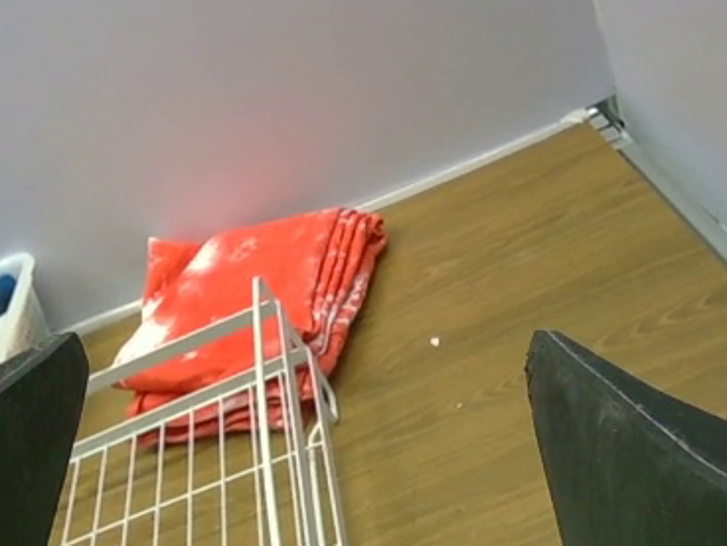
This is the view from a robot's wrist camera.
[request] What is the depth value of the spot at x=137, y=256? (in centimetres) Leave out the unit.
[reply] 85.2
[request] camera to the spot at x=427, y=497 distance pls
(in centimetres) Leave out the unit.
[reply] 53.2
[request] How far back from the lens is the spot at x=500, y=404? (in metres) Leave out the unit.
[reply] 0.568
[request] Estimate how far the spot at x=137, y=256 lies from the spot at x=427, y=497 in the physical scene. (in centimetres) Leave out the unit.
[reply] 46.7
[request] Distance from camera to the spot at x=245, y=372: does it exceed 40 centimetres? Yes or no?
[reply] yes
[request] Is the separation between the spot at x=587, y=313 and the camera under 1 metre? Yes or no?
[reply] yes
